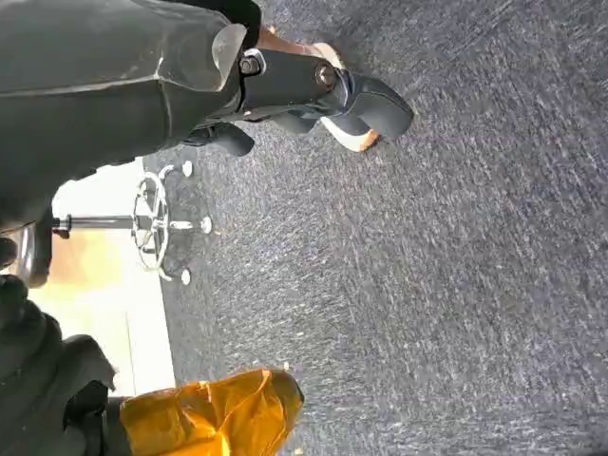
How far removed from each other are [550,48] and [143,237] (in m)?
1.107

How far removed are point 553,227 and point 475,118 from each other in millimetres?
180

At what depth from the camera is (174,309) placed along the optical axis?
1240mm

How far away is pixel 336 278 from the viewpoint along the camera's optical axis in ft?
2.487

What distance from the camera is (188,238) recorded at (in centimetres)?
116.4

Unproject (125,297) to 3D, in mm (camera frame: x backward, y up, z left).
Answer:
(-1223, -210, 535)

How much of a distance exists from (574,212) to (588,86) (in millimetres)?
144

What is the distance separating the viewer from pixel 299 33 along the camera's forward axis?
82.0cm

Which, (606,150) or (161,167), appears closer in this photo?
(606,150)

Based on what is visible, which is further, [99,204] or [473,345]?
[99,204]

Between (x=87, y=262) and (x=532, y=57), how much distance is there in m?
1.185

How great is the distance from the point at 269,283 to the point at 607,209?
2.068ft

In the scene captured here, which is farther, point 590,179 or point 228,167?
point 228,167

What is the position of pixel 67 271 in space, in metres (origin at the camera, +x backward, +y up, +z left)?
(-1.154, -0.123, 0.670)

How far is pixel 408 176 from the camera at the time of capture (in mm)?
646

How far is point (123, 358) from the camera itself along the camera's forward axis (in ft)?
3.836

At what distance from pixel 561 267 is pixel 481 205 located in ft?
0.413

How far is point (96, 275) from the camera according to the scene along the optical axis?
119.4cm

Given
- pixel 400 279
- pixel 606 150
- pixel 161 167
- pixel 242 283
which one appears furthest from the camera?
pixel 161 167

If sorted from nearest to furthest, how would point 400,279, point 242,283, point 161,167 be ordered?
point 400,279 < point 242,283 < point 161,167

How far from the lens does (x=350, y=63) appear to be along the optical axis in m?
0.734

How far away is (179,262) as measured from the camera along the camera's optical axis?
1.212 meters

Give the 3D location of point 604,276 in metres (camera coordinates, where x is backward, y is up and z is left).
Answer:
(-0.453, -0.055, -0.338)
